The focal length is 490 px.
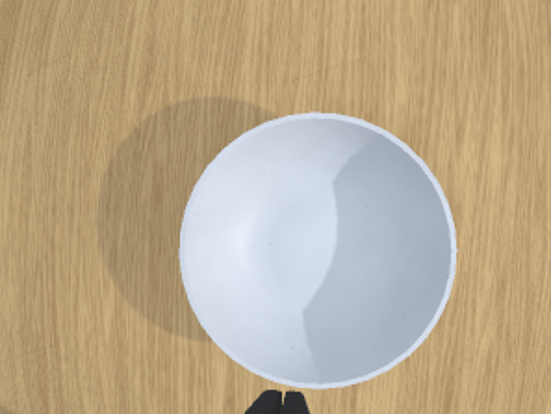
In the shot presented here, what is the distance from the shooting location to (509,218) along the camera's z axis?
274 millimetres

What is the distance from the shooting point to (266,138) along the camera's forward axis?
0.257 meters

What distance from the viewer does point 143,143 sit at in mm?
301

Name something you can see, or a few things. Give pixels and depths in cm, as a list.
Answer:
- bowl (318, 251): 28.5 cm

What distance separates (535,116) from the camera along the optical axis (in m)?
0.271

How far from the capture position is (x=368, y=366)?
0.249 meters

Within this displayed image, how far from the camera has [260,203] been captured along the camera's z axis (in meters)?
0.285

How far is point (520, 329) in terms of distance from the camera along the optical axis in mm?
274

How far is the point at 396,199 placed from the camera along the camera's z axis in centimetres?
26.8
